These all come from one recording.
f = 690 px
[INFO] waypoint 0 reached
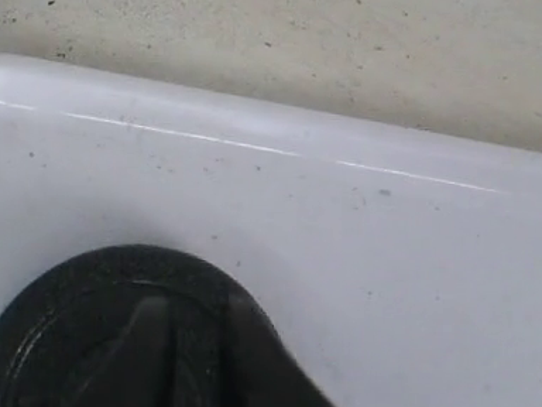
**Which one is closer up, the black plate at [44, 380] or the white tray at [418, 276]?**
The black plate

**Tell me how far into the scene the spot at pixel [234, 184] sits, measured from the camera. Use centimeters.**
Approx. 22.4 centimeters

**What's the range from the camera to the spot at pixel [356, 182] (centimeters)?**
Approx. 22.8 centimeters

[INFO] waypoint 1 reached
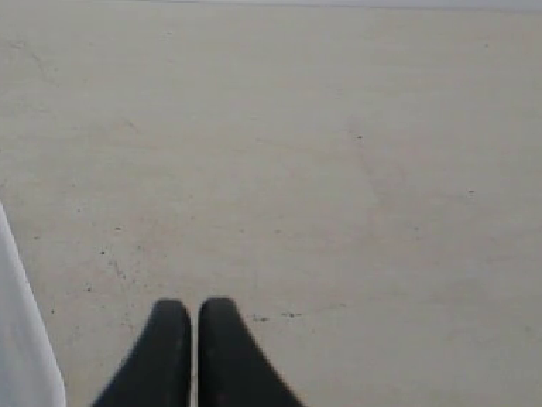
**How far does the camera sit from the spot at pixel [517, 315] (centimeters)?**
Approx. 38.2 centimeters

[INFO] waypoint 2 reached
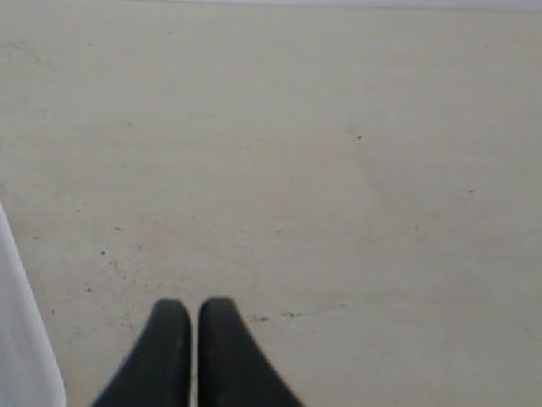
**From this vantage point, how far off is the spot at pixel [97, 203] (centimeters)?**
Approx. 41.6 centimeters

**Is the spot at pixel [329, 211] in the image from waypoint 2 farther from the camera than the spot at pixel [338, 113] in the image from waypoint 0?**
Yes

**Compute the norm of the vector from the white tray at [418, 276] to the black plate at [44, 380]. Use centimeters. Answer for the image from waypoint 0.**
Approx. 11.5 centimeters

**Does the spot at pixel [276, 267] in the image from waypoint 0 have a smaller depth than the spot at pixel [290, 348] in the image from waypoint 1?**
Yes

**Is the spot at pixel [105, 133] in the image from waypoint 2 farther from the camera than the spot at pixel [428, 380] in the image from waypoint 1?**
Yes

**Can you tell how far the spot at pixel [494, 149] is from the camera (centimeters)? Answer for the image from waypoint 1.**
Approx. 50.9 centimeters

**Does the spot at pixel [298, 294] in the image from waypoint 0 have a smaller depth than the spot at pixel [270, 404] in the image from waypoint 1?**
No

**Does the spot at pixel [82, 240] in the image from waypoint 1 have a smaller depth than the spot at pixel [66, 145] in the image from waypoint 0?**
No

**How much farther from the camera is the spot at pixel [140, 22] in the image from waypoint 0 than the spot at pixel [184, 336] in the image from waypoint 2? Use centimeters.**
13.9 centimeters

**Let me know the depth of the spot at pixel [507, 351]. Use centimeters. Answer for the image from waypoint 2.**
Approx. 36.3 centimeters

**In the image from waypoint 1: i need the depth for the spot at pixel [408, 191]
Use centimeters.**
Approx. 45.8 centimeters

